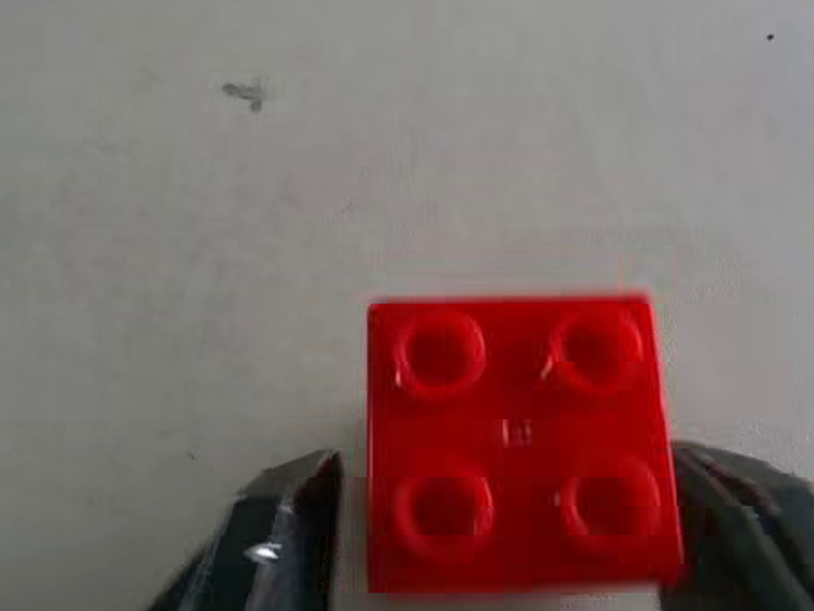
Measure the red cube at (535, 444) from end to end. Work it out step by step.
Actual size ≈ 3.3 cm
Edges: (370, 448), (668, 441)
Size in pixels = √((668 − 370)² + (448 − 441)²) = 298 px
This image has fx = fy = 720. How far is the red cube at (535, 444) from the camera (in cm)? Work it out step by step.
Depth = focal length × actual size ÷ size in pixels = 720 × 3.3 ÷ 298 = 8.0 cm
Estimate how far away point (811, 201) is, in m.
0.126
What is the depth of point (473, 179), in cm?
12.7
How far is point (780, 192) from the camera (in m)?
0.127
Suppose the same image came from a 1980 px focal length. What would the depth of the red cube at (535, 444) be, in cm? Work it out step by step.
Depth = focal length × actual size ÷ size in pixels = 1980 × 3.3 ÷ 298 = 21.9 cm
